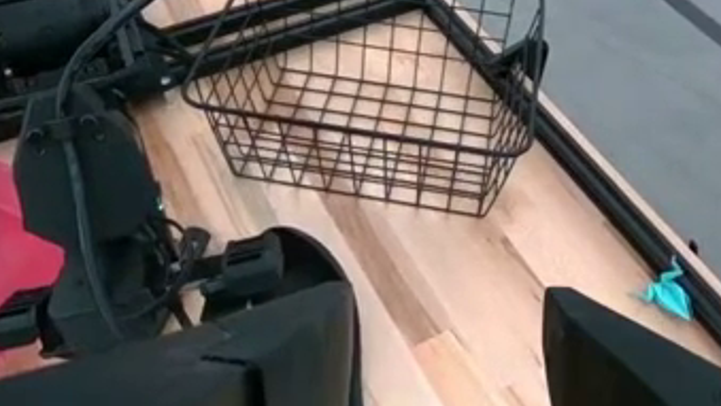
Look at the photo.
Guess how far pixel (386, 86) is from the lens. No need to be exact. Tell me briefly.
Pixel (386, 86) lies at roughly 74 cm from the camera.

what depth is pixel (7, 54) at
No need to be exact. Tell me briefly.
In camera coordinates, pixel (7, 54) has a depth of 38 cm.

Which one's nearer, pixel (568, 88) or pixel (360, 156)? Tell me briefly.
Pixel (568, 88) and pixel (360, 156) differ in depth, and the closer of them is pixel (360, 156).

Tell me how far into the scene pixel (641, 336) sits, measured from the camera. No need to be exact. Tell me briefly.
The distance from the camera to pixel (641, 336) is 8 cm.

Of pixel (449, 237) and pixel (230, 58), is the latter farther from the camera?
yes

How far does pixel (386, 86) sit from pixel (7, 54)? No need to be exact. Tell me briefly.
Measured point to point, pixel (7, 54) and pixel (386, 86) are 43 cm apart.

